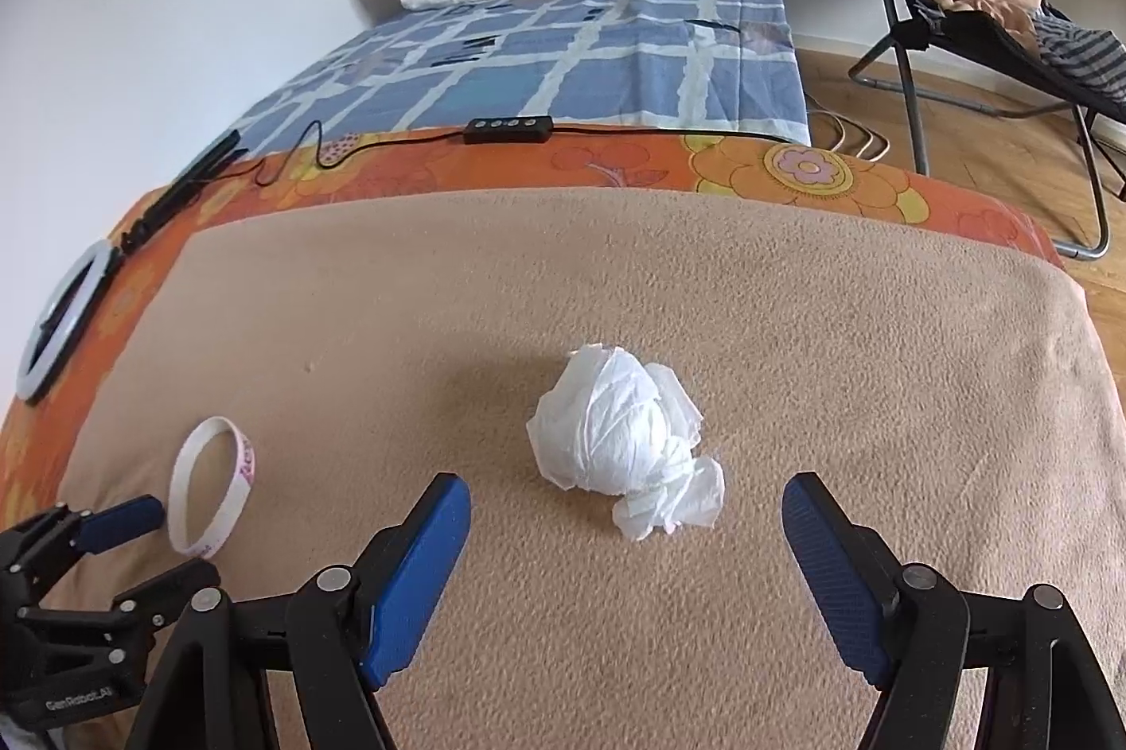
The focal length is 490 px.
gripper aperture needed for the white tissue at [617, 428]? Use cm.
around 3.9 cm
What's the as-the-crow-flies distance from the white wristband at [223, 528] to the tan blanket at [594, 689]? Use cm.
around 16.5 cm
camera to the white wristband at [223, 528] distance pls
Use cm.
around 14.4 cm
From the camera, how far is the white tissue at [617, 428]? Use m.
around 0.135 m
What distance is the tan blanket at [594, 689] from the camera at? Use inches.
around 4.7 in
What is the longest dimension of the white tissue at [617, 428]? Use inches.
around 2.5 in
